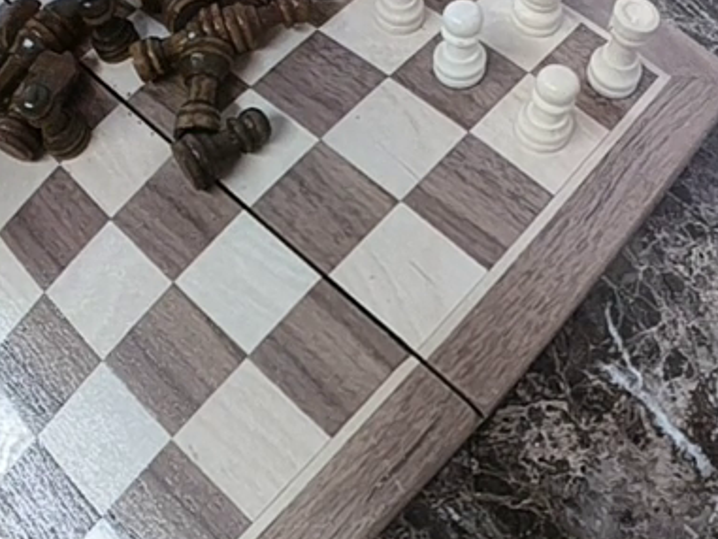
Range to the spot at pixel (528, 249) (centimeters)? 16.8
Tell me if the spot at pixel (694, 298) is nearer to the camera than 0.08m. Nope.
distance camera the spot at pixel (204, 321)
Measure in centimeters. 16.9
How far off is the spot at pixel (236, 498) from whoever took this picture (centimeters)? 15.3
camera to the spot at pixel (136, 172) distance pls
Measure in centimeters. 18.7
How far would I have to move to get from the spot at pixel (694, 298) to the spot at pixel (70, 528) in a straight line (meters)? 0.197
